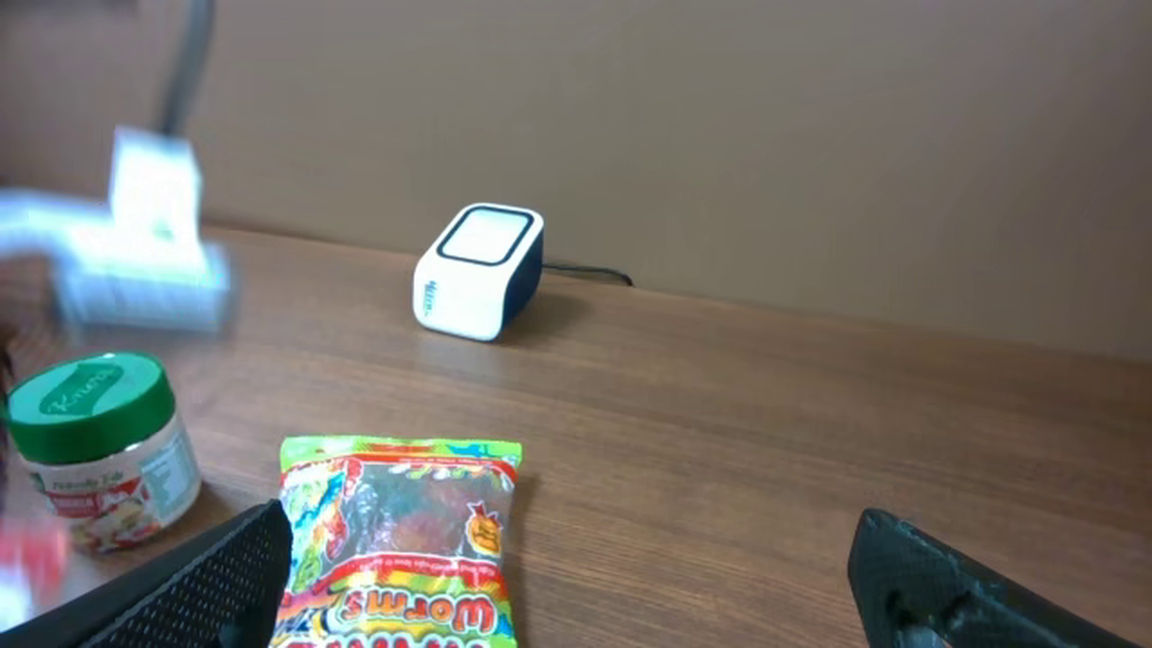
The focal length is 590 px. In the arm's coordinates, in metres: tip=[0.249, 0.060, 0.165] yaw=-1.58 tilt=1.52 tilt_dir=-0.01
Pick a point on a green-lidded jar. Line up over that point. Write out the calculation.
Green-lidded jar: at (99, 441)
Going straight down, the gripper lands: below the image
Gap right in the image ≈ -0.218 m
Gap up in the image ≈ 0.145 m
Image right, in the arm's axes = (cos(yaw), sin(yaw)) = (cos(-1.58), sin(-1.58)) = (-0.009, -1.000)
Image up, in the arm's axes = (-sin(yaw), cos(yaw)) = (1.000, -0.009)
Move = gap right × image right + gap up × image up = -0.218 × (-0.009, -1.000) + 0.145 × (1.000, -0.009) = (0.147, 0.217) m
New position = tip + move = (0.249, 0.060) + (0.147, 0.217) = (0.396, 0.277) m
Length of the move = √(0.147² + 0.217²) = 0.262 m
Lined up before moving (within 0.02 m)? 0.262 ≥ 0.02, so no
